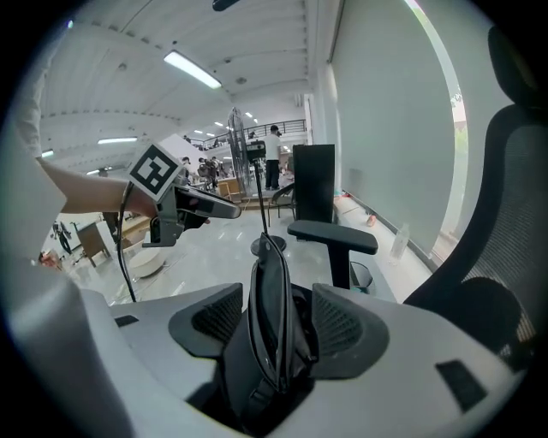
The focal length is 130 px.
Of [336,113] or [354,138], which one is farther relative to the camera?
[336,113]

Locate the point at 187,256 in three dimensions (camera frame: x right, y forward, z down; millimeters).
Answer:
(-1244, 1548, 500)

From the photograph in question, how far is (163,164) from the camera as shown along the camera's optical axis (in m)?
0.155

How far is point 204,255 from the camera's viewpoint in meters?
1.568

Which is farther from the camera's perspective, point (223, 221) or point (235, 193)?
point (235, 193)

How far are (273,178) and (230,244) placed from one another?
2413 mm

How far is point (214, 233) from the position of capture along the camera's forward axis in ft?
7.009

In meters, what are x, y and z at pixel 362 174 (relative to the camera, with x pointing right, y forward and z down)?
(0.858, 1.145, -0.459)

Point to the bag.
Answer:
[269,324]

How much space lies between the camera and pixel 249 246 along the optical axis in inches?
67.17

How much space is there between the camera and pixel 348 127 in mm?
1296

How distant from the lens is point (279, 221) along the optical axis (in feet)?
7.533

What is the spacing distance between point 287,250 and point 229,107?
3.953 metres

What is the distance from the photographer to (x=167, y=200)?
17.2 centimetres

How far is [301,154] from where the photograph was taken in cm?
117.2

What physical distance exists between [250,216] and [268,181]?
136.1 centimetres

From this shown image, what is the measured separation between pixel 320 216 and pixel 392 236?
745mm
